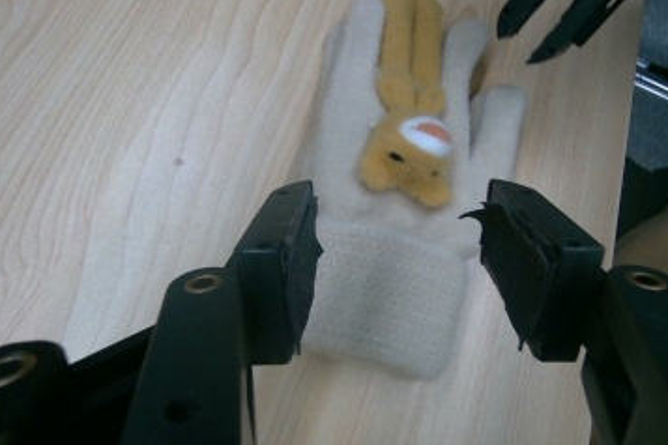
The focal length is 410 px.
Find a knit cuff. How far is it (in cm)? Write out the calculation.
Pixel: (390, 298)
Endpoints: (370, 360), (397, 234)
Apparent size = √((397 − 370)² + (360 − 234)²) = 129 px
True size ≈ 5.8 cm
Depth = focal length × true size / apparent size = 410 × 5.8 / 129 = 18.4 cm
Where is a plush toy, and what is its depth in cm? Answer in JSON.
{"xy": [408, 146], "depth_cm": 16.1}
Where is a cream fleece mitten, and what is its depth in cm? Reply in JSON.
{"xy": [399, 244], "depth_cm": 18.5}
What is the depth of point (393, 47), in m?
0.208
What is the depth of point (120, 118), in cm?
20.4
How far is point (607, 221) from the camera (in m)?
0.230
